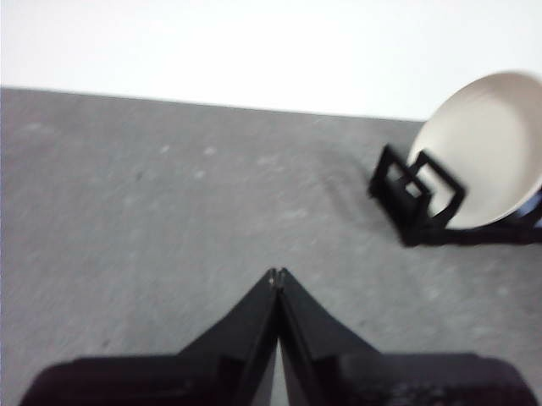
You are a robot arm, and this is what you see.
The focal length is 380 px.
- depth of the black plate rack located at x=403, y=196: 49 centimeters
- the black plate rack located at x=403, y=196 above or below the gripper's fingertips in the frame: above
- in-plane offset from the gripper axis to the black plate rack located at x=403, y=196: right: 16 centimeters and down: 9 centimeters
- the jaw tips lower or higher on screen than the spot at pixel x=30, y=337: higher
